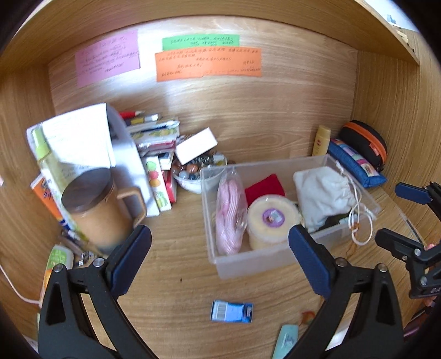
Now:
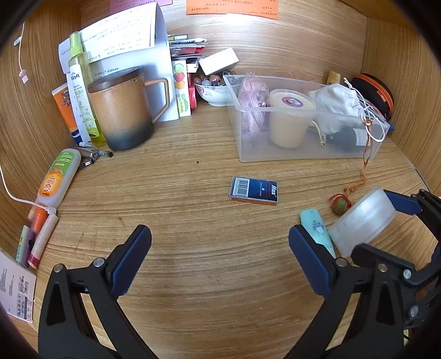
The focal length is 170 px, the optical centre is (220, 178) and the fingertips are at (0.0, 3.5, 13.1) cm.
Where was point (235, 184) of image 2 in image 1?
[214, 308]
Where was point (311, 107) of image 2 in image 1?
[294, 220]
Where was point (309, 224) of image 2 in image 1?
[282, 338]
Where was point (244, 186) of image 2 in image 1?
[222, 311]
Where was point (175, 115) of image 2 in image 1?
[155, 211]
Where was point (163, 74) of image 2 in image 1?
[136, 175]
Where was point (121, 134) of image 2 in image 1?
[105, 246]
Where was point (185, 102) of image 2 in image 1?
[164, 198]
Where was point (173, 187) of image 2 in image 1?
[162, 307]
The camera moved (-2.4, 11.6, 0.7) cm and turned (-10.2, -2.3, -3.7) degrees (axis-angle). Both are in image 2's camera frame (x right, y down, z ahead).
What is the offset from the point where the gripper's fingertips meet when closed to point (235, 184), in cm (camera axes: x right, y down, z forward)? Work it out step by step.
Match in image 1: (214, 308)
Lens distortion: too large to triangulate
Depth ≈ 17.4 cm
Right of the camera = (x - centre x) * depth / focal length = (235 - 220) * 17.4 / 170 = 1.5 cm
Down from the camera = (y - centre y) * depth / focal length = (184 - 178) * 17.4 / 170 = 0.6 cm
Offset = (right, down, depth) - fingertips = (1.5, 0.6, 17.4) - (0.0, 3.5, 13.1) = (1.5, -2.9, 4.3) cm
Between the fingers? no
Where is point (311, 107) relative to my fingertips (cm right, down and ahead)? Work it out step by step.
Match in image 1: (294, 220)
Lens distortion: too large to triangulate
Depth ≈ 18.2 cm
Right of the camera ≈ 11.8 cm
Down from the camera ≈ -9.2 cm
Offset = (right, down, depth) - fingertips = (11.8, -9.2, 18.2) - (0.0, 3.5, 13.1) = (11.8, -12.7, 5.1) cm
Between the fingers? no
